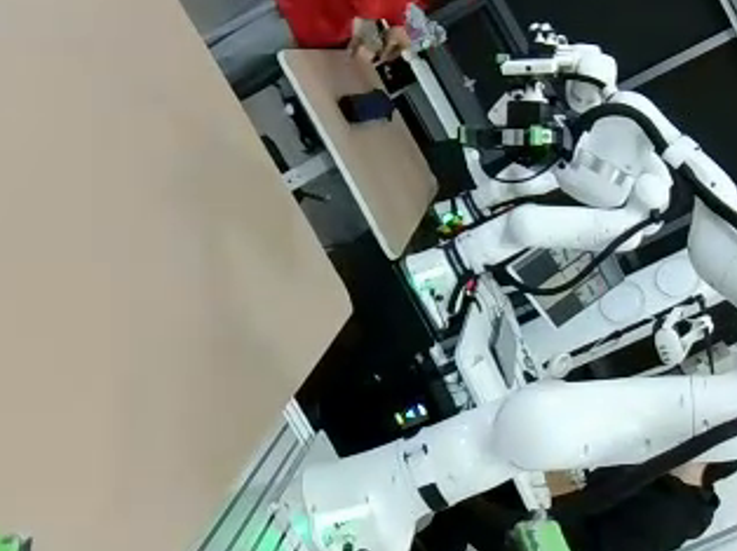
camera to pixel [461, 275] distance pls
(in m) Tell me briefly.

About 2.200m.

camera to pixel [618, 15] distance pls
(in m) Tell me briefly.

About 4.507m.

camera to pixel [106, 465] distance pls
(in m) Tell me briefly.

About 0.591m.

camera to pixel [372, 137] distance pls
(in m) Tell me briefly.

About 2.385m.

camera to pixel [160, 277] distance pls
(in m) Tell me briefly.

About 0.790m.

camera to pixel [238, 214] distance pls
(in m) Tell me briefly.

About 1.027m.

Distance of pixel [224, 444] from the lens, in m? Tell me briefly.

0.759m, roughly.

